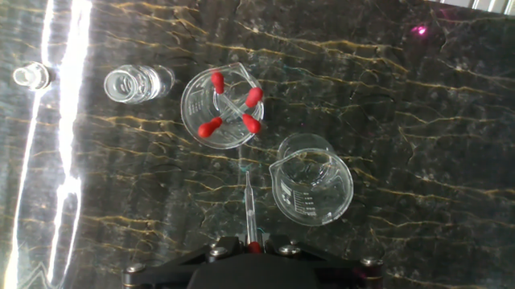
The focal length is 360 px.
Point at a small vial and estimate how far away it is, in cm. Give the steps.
Location: (137, 83)
Endpoints: (139, 66), (139, 103)
Span in the image = 103 - 66 = 37 px
Real span ~ 4.4 cm
Distance from the camera = focal length * real span / span in the image = 360 * 4.4 / 37 = 42.8 cm
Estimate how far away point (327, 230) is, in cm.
50.4
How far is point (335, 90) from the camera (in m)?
0.462
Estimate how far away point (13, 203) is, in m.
0.519
